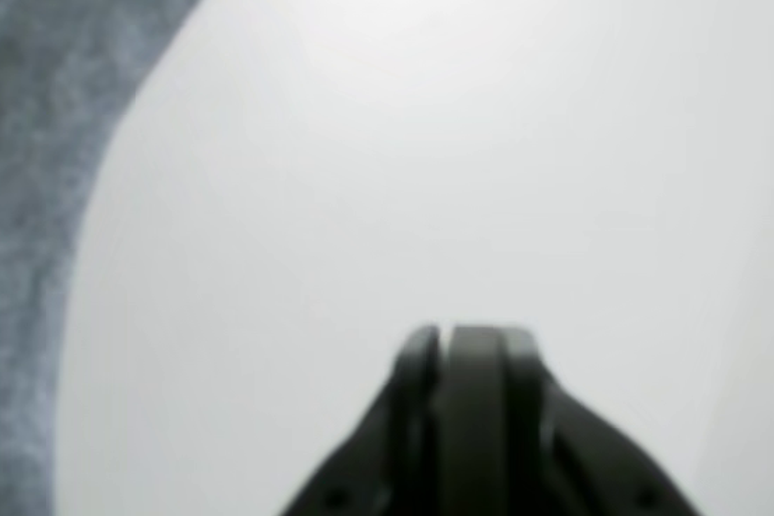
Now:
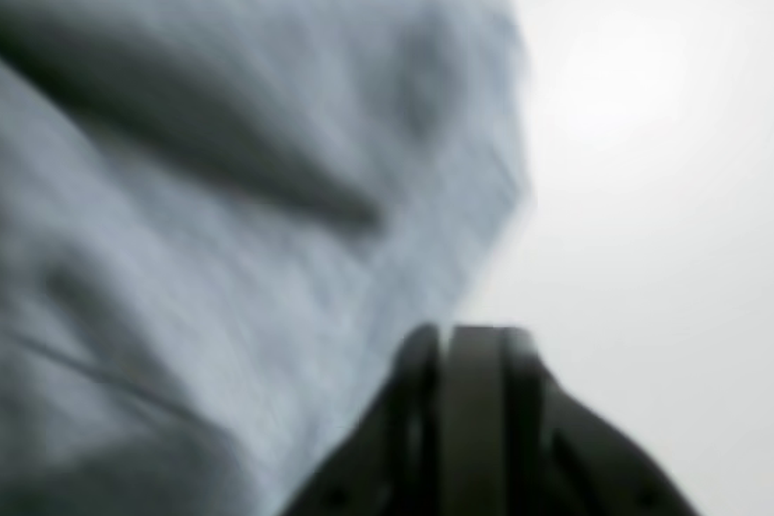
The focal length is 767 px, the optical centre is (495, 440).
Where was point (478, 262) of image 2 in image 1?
[151, 51]
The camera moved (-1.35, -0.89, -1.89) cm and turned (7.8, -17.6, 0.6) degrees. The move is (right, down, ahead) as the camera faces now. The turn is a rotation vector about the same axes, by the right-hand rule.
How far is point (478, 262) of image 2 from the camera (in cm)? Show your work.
Match in image 1: (151, 51)
Lens distortion: small
With the camera's turn undone = (151, 51) rotated by (-7.8, 17.6, -0.6) degrees = (415, 202)
Disparity in x = 415 - 478 = -63 px
Pixels from centre = 415 - 495 = -80 px
Depth = (focal length * move right - pixels from centre * move ahead) / disparity = (767 * (-1.35) - (-80) * (-1.89)) / (-63) = (-1035.45 - 151.2) / (-63) = -1186.65 / (-63) = 18.8 cm
